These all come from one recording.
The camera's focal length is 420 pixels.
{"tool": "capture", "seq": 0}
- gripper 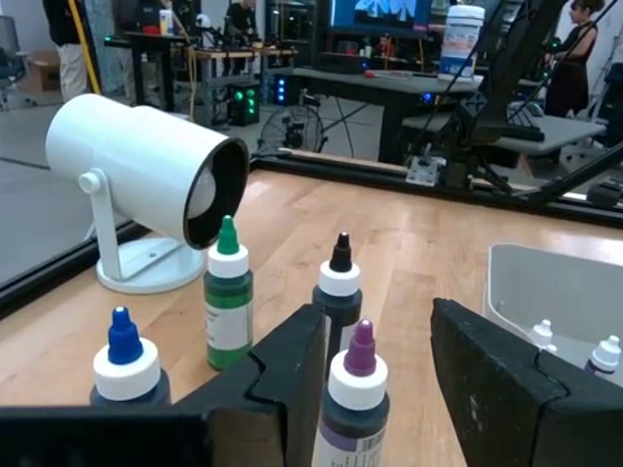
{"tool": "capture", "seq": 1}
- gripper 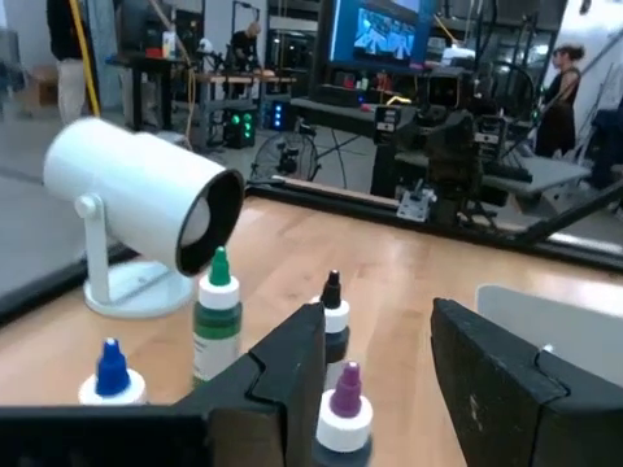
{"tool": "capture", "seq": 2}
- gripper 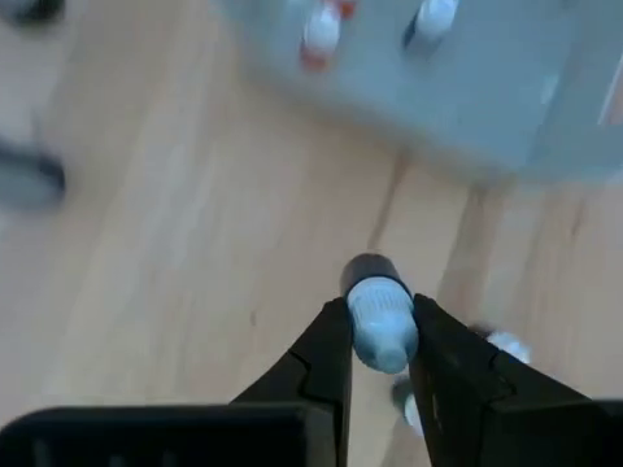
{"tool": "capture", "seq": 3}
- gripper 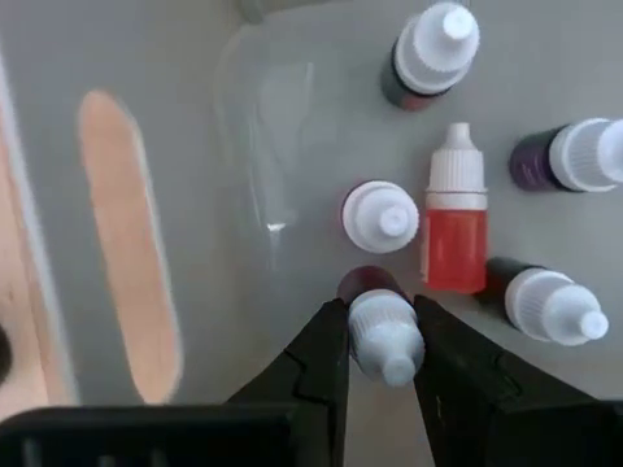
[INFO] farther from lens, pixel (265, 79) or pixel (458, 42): pixel (265, 79)
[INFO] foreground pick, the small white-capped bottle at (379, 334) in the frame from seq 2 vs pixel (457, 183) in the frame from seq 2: the small white-capped bottle at (379, 334) in the frame from seq 2
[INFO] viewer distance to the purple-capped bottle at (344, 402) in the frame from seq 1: 18.9 cm
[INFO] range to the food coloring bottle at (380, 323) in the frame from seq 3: 8.8 cm
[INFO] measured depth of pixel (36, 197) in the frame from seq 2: 20.9 cm
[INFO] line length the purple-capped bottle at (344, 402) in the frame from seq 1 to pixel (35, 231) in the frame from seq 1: 250.7 cm
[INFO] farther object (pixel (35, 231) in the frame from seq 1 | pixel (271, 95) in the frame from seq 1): pixel (271, 95) in the frame from seq 1
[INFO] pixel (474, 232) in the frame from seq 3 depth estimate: 11.6 cm
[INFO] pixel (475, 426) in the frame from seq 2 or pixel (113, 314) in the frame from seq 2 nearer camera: pixel (475, 426) in the frame from seq 2
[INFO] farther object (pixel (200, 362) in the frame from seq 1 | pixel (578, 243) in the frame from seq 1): pixel (578, 243) in the frame from seq 1
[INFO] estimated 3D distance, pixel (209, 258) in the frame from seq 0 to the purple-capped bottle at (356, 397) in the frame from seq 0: 14.8 cm
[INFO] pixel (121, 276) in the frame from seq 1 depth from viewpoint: 44.7 cm
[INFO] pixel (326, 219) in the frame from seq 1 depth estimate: 73.8 cm
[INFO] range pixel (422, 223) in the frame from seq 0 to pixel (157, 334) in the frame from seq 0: 40.2 cm
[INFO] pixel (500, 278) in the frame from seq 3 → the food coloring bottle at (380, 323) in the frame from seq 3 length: 5.1 cm
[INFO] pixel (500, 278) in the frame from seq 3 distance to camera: 11.8 cm
